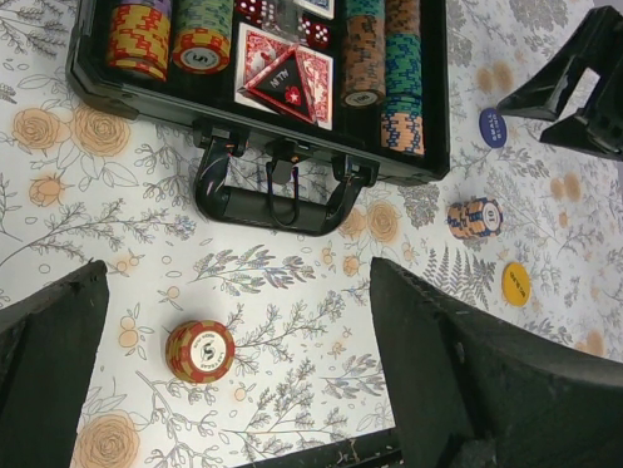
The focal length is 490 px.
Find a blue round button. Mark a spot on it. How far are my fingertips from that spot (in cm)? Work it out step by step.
Where the fingertips would meet: pixel (236, 273), depth ≈ 14.9 cm
Blue round button: pixel (490, 122), depth ≈ 55.7 cm
Forward = object depth − fingertip depth = 55.7 − 14.9 = 40.8 cm
Right of the fingertips ≈ 28.5 cm
Down from the fingertips ≈ -11.8 cm
Distance = √(forward² + right² + down²) = √(40.8² + 28.5² + (-11.8)²) = 51.1 cm
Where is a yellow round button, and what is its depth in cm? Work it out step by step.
Location: (515, 276)
Edge pixels: (516, 262), (516, 306)
Apparent size = 306 − 262 = 44 px
True size ≈ 4.8 cm
Distance = focal length × true size / apparent size = 490 × 4.8 / 44 = 53.5 cm
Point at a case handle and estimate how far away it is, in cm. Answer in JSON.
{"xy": [223, 203], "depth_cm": 34.3}
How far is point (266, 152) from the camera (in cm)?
37.1
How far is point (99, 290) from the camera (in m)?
0.143
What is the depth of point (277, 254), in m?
0.385
